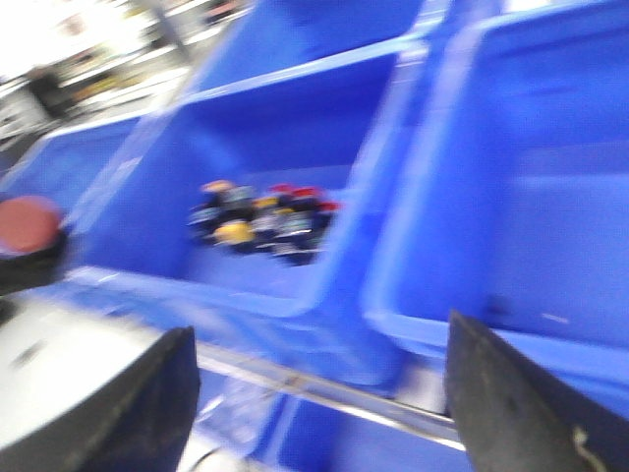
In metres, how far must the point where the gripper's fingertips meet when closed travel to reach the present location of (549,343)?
0.175

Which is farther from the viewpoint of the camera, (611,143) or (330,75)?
(330,75)

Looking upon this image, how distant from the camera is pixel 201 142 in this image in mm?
770

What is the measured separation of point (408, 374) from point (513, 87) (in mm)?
290

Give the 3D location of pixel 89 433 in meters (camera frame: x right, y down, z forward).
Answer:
(-0.033, 0.031, 0.072)

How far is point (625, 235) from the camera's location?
42.4 centimetres

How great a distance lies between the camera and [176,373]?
9.9 cm

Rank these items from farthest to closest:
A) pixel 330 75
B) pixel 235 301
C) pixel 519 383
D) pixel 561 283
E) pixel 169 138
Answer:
pixel 169 138, pixel 330 75, pixel 561 283, pixel 235 301, pixel 519 383

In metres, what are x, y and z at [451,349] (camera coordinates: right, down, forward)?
(0.032, 0.028, 0.111)

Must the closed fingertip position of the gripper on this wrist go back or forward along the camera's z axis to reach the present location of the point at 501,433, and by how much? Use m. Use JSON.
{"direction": "back", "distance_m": 0.029}

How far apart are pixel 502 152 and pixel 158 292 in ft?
1.173

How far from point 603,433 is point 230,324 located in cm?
40.8

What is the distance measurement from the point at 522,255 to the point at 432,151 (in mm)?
162

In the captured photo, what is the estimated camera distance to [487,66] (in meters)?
0.450

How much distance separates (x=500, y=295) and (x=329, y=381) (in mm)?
179

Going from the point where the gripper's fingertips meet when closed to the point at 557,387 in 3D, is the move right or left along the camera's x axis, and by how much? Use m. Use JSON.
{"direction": "right", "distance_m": 0.038}

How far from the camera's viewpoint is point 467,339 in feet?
0.331

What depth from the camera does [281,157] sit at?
746mm

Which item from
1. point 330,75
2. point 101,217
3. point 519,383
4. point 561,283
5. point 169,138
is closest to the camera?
point 519,383

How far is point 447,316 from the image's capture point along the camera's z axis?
1.236 feet

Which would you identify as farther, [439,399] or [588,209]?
[588,209]

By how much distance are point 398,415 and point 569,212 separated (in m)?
0.248

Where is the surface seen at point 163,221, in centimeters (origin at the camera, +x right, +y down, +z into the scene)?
(-21.9, -0.4, 71.6)

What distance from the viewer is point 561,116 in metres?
0.481

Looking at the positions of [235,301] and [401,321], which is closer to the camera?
[401,321]

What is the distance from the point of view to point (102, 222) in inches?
25.48

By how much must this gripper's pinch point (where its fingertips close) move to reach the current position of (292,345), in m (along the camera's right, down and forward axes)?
(-0.020, 0.075, 0.312)
